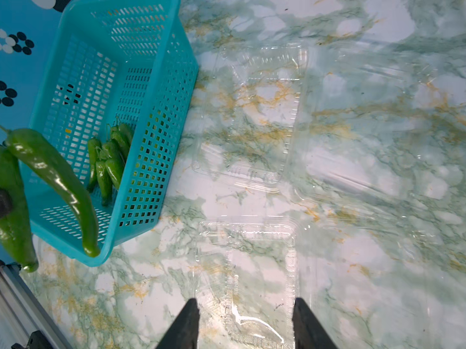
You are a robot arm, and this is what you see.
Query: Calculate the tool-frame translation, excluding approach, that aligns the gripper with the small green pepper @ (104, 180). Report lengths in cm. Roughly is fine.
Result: left by 24, down by 7
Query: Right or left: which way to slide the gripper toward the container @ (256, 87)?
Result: right
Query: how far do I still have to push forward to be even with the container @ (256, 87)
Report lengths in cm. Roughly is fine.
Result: 30
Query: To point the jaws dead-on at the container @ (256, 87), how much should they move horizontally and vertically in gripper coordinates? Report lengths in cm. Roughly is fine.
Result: right by 3, up by 7
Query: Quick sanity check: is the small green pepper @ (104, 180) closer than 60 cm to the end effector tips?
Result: Yep
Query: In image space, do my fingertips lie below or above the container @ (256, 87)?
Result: Below
